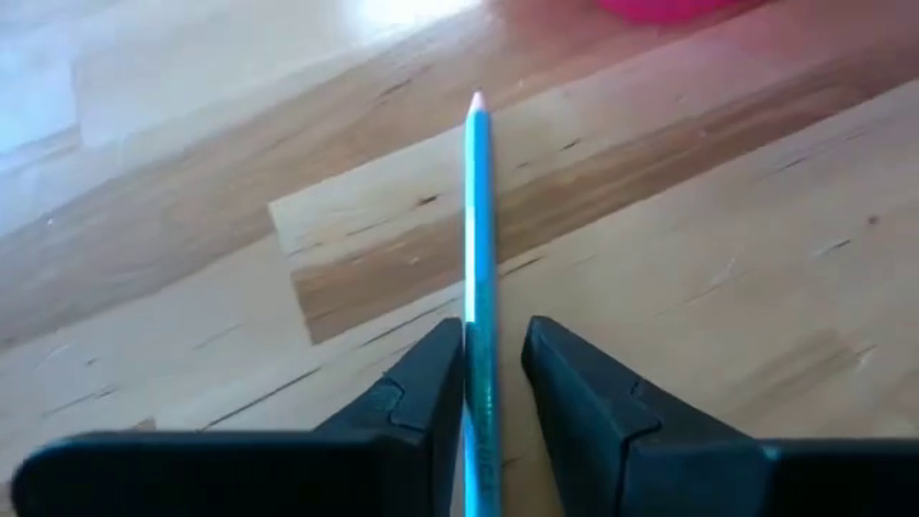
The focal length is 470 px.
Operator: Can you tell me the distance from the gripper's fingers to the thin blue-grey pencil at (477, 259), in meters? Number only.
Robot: 0.027
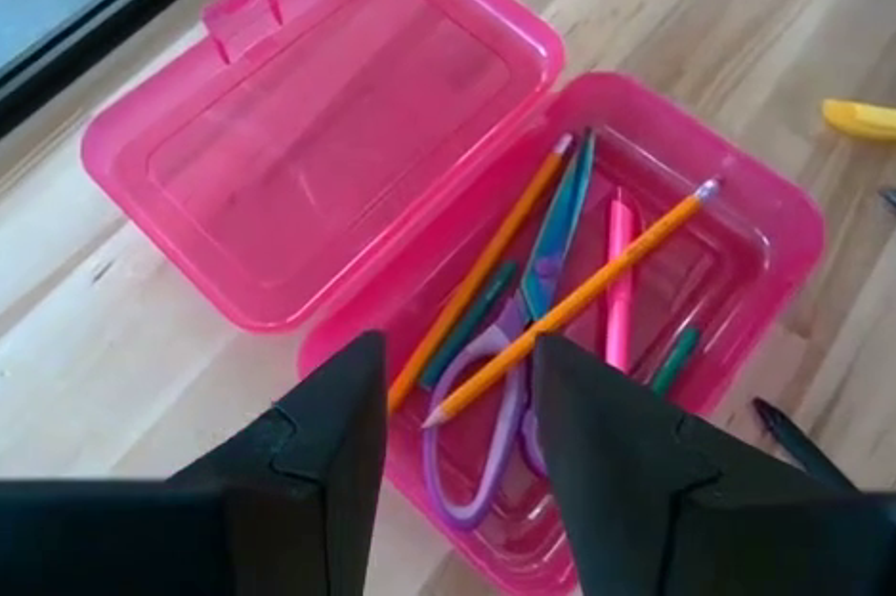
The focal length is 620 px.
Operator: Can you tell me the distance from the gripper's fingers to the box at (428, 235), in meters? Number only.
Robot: 0.201
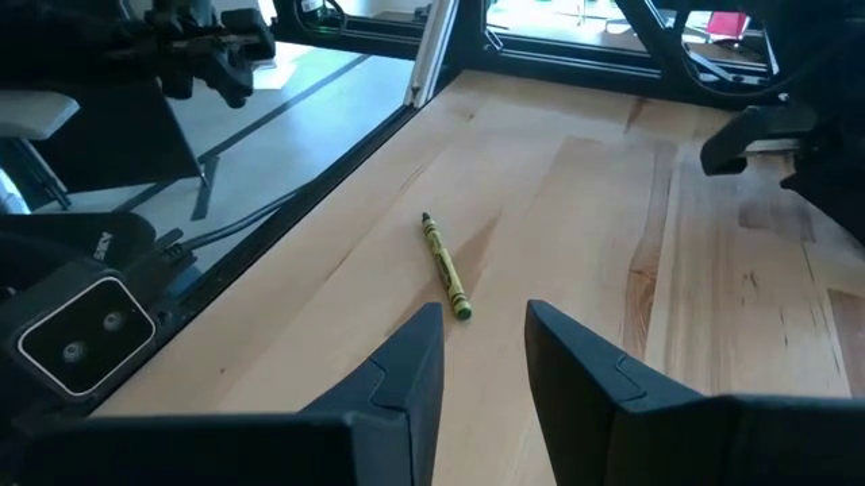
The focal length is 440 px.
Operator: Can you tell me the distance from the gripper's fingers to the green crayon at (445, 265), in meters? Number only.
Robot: 0.148
